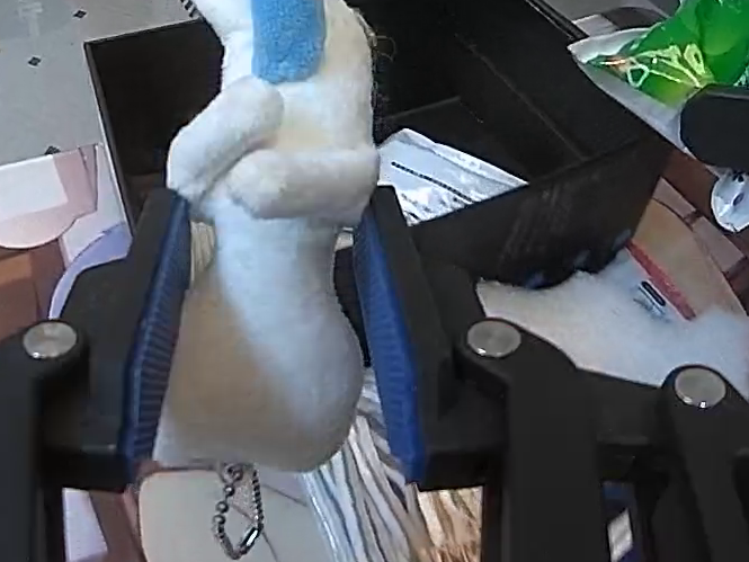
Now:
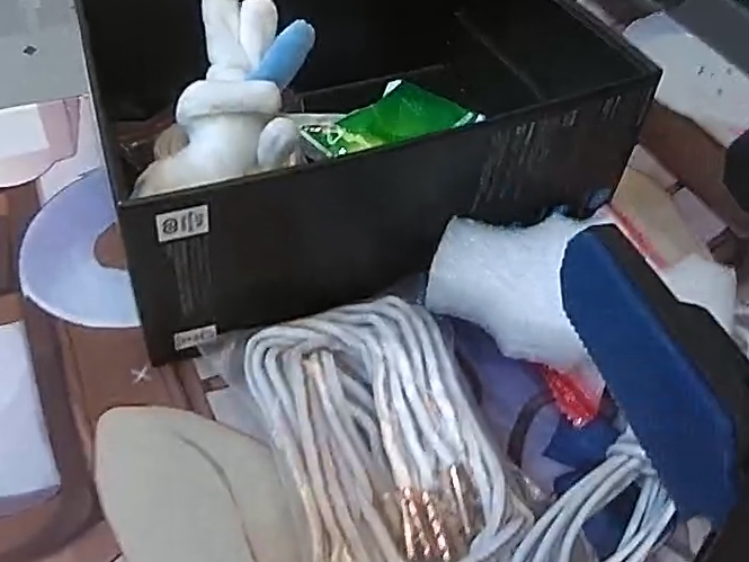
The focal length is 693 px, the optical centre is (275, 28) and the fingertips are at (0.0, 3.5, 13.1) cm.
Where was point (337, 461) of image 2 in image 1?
[375, 522]
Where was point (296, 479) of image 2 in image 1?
[337, 540]
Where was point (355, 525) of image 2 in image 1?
out of view
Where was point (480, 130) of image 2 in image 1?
[508, 198]
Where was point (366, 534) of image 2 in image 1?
out of view
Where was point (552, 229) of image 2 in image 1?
[577, 287]
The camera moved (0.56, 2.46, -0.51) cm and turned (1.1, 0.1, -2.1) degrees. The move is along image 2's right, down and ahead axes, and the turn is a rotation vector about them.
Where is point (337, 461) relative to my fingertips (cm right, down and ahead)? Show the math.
Match in image 1: (375, 522)
Lens distortion: too large to triangulate
Depth by eye ~ 15.0 cm
Right of the camera ~ 1.6 cm
Down from the camera ~ 10.9 cm
From the fingertips = (right, down, depth) - fingertips = (1.6, 10.9, 15.0) - (0.0, 3.5, 13.1) = (1.6, 7.4, 1.9) cm
Would closing now pinch that exact spot? no
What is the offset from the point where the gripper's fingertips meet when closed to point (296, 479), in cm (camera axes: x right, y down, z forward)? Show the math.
Match in image 1: (337, 540)
Lens distortion: too large to triangulate
Depth by eye ~ 14.4 cm
Right of the camera ~ 0.5 cm
Down from the camera ~ 11.0 cm
From the fingertips = (right, down, depth) - fingertips = (0.5, 11.0, 14.4) - (0.0, 3.5, 13.1) = (0.5, 7.5, 1.3) cm
Would closing now pinch that exact spot? no
